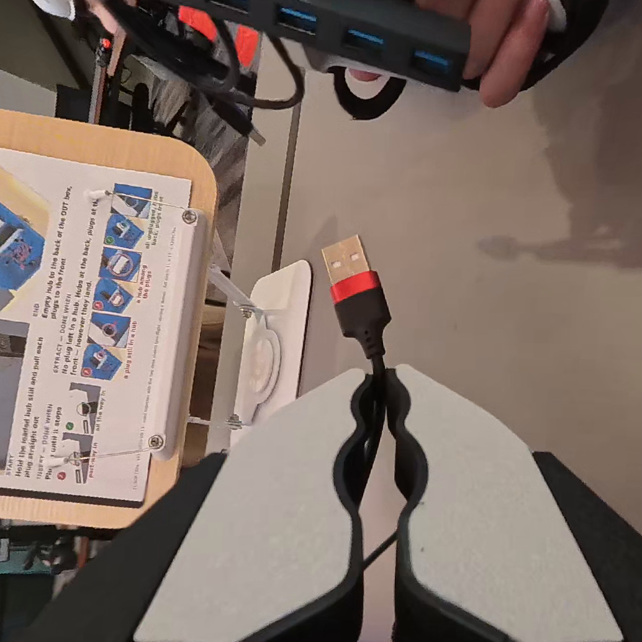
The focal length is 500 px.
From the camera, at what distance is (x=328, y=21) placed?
162mm

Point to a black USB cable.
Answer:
(374, 433)

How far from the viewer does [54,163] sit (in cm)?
49.3

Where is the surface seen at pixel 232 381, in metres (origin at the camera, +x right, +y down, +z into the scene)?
(-0.113, 0.091, 0.690)

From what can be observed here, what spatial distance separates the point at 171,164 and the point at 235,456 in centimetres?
44.3

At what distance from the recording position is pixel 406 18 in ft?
0.551

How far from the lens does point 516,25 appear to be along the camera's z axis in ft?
0.754

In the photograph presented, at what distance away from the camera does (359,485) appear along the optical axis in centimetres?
10.2

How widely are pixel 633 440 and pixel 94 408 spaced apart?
0.405 m

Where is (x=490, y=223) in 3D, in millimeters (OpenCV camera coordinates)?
(112, -58, 327)

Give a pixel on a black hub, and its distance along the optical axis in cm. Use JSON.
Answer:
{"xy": [306, 7], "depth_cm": 16.2}

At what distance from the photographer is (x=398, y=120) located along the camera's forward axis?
1.500 feet

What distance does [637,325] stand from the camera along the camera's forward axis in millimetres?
221

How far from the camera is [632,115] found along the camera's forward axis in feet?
0.837
